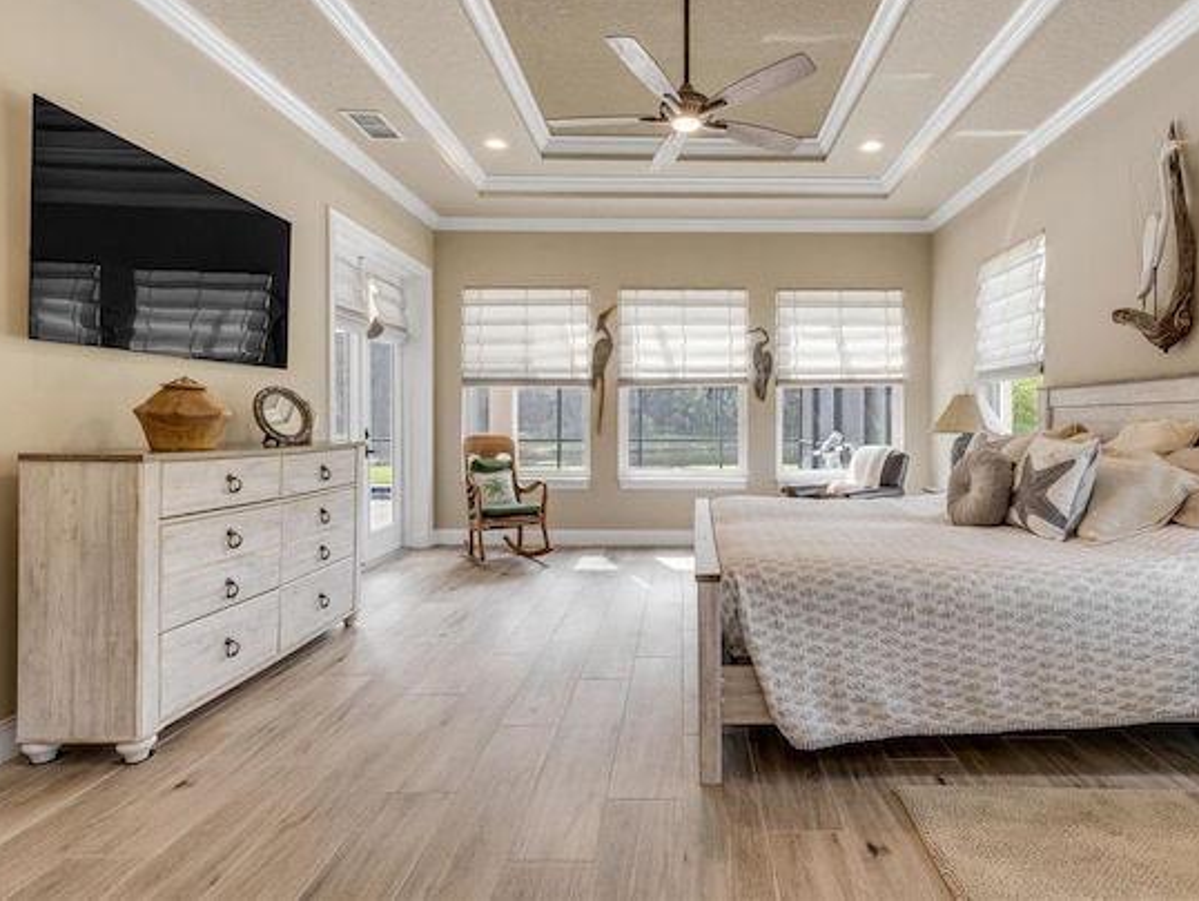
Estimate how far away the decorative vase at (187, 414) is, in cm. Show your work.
Endpoints: (133, 413), (229, 413)
Physical span ≈ 34.8 cm
Span in the image = 229 - 133 = 96 px
Focal length ≈ 680 px
Depth = focal length × physical span / span in the image = 680 × 34.8 / 96 = 246.5 cm
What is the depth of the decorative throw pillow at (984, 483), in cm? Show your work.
Endpoints: (980, 450), (980, 527)
Physical span ≈ 32.2 cm
Span in the image = 527 - 450 = 77 px
Depth = focal length × physical span / span in the image = 680 × 32.2 / 77 = 284.4 cm
